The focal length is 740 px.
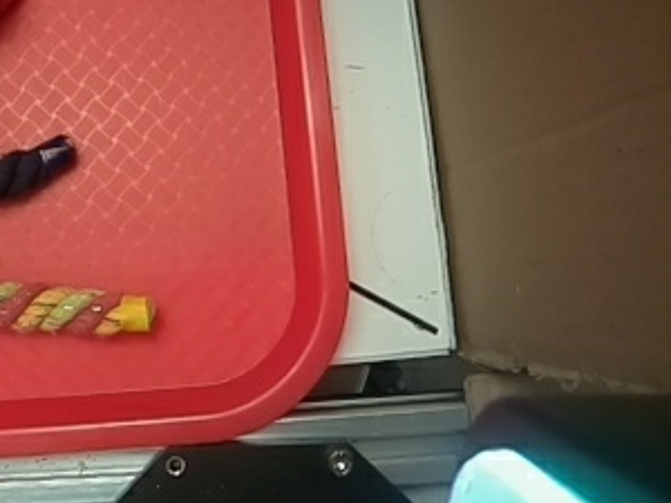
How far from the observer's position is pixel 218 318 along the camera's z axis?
283 millimetres

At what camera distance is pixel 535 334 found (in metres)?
0.250

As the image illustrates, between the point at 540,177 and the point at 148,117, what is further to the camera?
the point at 148,117

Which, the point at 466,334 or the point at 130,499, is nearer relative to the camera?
the point at 130,499

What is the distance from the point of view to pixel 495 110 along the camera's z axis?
0.256 meters

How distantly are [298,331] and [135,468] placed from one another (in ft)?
0.265

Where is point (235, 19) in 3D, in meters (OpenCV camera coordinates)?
(-0.037, -0.092, 0.289)

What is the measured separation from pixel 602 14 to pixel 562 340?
93 mm

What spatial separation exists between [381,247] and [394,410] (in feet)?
0.207

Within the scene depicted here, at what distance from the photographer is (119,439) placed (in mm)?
266

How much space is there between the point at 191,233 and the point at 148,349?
47 mm

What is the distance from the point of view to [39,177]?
0.263m

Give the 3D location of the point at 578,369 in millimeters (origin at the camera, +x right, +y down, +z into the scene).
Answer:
(68, 34, 230)

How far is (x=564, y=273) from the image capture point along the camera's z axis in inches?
9.08

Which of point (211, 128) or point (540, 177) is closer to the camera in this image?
point (540, 177)

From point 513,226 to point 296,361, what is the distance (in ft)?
0.295

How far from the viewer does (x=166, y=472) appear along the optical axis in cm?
26.3

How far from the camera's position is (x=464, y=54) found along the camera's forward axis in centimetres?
27.3

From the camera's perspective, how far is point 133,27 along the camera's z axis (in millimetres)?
280

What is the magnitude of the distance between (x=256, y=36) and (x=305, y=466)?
164mm

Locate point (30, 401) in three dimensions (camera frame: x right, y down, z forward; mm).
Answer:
(-113, 58, 266)
